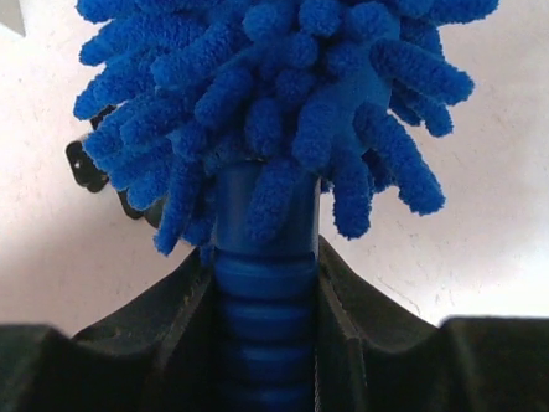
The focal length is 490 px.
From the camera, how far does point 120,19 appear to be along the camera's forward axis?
10.5cm

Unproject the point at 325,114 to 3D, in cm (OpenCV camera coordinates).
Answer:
(1.0, -1.8, 9.6)

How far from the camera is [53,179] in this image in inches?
14.38

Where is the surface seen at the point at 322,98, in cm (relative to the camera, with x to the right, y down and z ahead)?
(1.0, -2.2, 9.8)

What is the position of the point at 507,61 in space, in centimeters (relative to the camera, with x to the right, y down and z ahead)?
(14.4, -8.9, 29.7)

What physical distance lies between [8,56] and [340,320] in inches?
16.05

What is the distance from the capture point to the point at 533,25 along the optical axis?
296 mm

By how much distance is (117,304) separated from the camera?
0.34 meters

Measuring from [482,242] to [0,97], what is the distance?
0.38 meters

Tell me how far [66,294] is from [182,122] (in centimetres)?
29.3

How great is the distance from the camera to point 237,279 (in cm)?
10.9

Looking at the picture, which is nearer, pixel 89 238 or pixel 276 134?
pixel 276 134

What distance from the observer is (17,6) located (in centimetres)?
39.0

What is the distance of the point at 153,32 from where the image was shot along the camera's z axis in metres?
0.10

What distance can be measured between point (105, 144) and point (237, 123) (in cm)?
3.1

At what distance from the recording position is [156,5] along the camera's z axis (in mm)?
98

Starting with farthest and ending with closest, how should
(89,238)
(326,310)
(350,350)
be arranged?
1. (89,238)
2. (326,310)
3. (350,350)

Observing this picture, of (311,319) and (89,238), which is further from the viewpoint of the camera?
(89,238)

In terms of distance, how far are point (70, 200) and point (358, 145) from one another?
308 millimetres

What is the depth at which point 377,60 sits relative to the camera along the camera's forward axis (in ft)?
0.33

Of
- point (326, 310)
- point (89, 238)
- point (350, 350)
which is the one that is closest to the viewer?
point (350, 350)

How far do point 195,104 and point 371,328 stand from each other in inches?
2.24

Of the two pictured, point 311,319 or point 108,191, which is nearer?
point 311,319
